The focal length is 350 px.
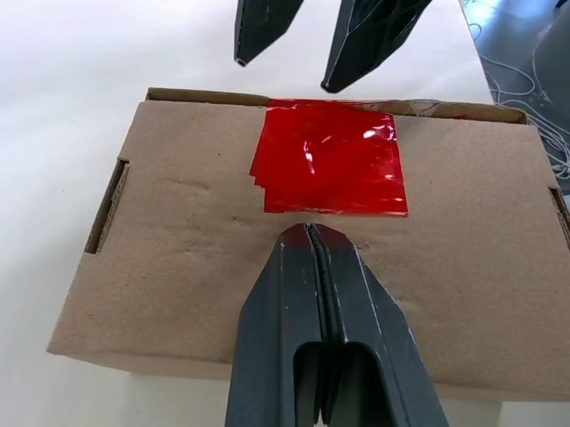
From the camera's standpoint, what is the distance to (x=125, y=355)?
8.5 cm

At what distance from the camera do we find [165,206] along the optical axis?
0.106 meters

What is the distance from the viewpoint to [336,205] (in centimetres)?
10.6

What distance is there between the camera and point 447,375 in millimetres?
85

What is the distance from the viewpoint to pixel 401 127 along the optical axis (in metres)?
0.119

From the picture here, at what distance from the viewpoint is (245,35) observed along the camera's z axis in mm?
142

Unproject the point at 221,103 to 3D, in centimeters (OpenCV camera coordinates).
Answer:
(-2.3, -4.1, 12.7)

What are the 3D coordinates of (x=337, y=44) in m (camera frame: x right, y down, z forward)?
(0.019, -0.062, 0.127)

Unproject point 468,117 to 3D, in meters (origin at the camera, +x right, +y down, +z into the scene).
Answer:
(0.067, -0.035, 0.125)

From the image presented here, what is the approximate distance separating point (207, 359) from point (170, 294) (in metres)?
0.019

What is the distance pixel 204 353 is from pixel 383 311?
0.149ft

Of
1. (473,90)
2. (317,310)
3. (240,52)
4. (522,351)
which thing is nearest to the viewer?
(317,310)

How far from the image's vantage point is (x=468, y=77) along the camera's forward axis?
0.231 metres

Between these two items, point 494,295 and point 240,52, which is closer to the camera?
point 494,295

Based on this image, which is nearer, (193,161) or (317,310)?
(317,310)

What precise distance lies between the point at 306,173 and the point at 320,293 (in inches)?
2.18

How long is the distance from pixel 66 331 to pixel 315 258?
6.6cm

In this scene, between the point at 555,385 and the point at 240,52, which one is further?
the point at 240,52

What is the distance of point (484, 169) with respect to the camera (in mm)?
111

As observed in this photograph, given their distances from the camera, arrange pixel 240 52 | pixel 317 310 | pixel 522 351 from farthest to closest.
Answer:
pixel 240 52
pixel 522 351
pixel 317 310

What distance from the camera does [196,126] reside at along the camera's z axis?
121 millimetres
